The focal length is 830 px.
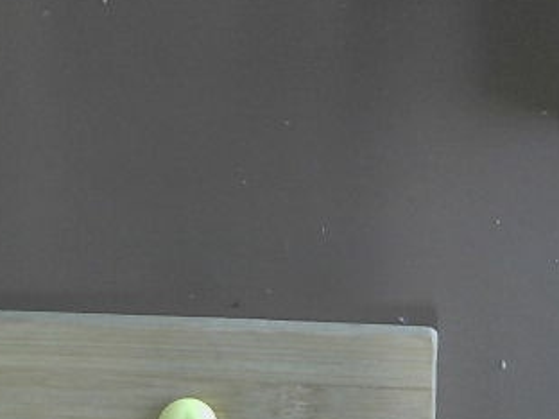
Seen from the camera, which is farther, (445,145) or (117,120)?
(117,120)

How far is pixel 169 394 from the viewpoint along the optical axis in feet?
1.055

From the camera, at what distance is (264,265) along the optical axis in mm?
328

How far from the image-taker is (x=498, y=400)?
31.4 centimetres

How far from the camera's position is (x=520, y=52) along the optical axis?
30.2 centimetres

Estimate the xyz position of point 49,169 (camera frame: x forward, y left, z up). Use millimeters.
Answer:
(342, 91, 16)

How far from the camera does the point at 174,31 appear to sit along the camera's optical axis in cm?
32.7

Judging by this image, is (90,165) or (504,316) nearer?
(504,316)

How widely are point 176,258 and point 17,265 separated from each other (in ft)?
0.215

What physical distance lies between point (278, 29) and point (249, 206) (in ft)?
0.228

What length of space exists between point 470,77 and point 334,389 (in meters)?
0.128

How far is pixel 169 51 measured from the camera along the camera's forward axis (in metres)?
0.328

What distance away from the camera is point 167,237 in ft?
1.097

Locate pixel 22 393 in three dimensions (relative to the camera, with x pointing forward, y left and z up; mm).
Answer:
(333, 98, -70)

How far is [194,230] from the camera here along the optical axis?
332mm

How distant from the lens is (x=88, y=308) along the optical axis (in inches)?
13.48

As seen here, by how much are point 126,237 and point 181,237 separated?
22 mm

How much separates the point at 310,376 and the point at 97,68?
0.146m

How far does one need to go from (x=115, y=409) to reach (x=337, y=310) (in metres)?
0.092

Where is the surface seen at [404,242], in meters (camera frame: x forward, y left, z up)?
(0.316, -0.048, -0.013)

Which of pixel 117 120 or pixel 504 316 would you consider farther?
pixel 117 120
